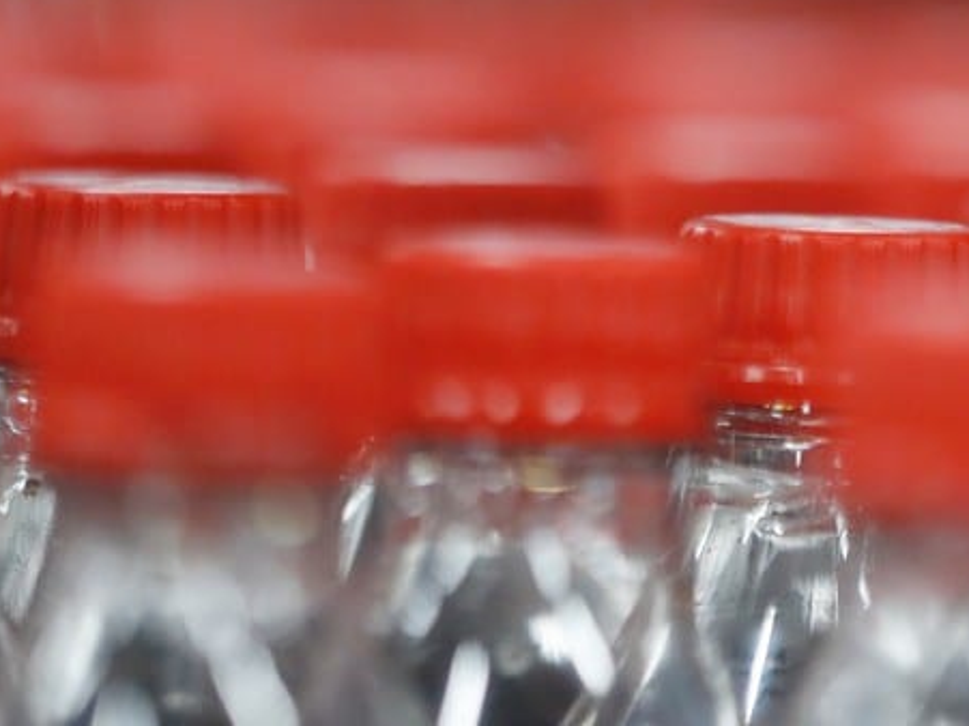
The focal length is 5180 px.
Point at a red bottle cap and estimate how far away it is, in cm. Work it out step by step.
Position in the image: (203, 366)
Endpoints: (26, 359), (381, 374)
Apparent size = sqrt((381 - 26)^2 + (374 - 359)^2) = 355 px
Physical size: about 2.9 cm
Depth = focal length * physical size / apparent size = 5180 * 2.9 / 355 = 42.3 cm
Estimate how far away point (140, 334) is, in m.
0.422
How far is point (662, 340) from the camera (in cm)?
42.9
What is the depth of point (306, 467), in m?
0.429
